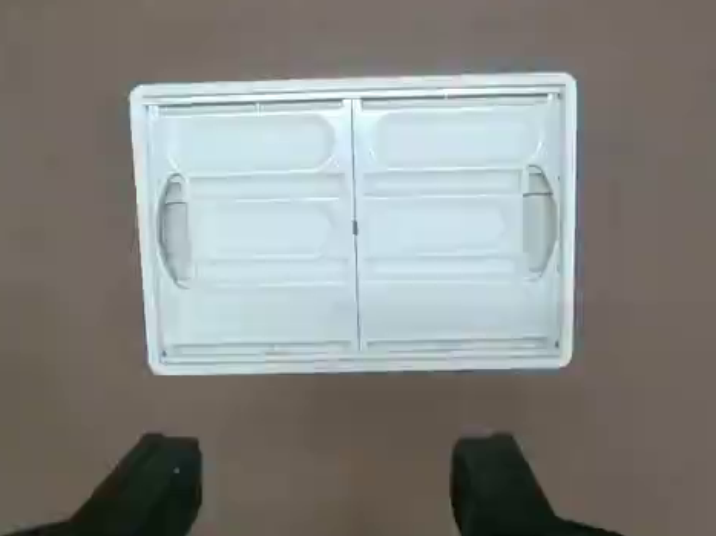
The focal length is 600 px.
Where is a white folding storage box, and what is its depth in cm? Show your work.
Pixel: (338, 225)
Edge pixels: (140, 228), (574, 220)
Size in pixels = √((574 - 140)² + (228 - 220)²) = 434 px
Real size ≈ 42.0 cm
Distance from the camera = focal length × real size / size in pixels = 600 × 42.0 / 434 = 58.1 cm
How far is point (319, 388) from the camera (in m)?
0.61
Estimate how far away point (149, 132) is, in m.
0.56
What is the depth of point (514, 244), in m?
0.57
